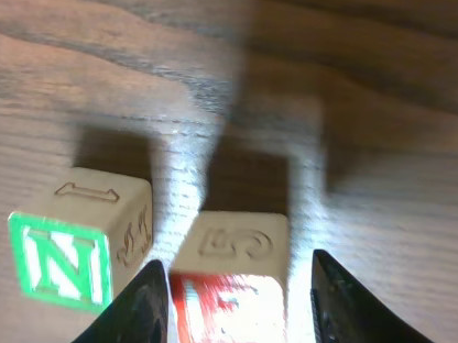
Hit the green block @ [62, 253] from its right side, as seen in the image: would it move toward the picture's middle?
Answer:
no
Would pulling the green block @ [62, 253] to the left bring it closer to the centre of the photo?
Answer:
no
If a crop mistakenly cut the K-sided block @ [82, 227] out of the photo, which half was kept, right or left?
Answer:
right
